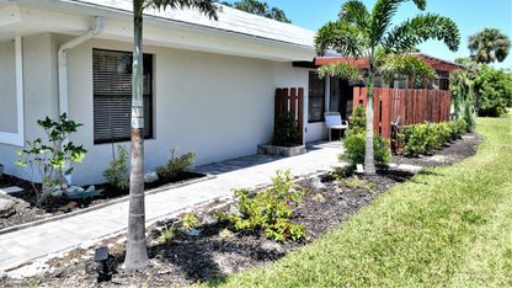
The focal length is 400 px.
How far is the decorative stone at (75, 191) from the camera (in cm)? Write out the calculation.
Endpoints: (64, 193), (83, 188)
Physical span ≈ 32.9 cm
Span in the image = √((83 − 64)² + (193 − 188)²) = 20 px
Depth = focal length × physical span / span in the image = 400 × 32.9 / 20 = 658.0 cm
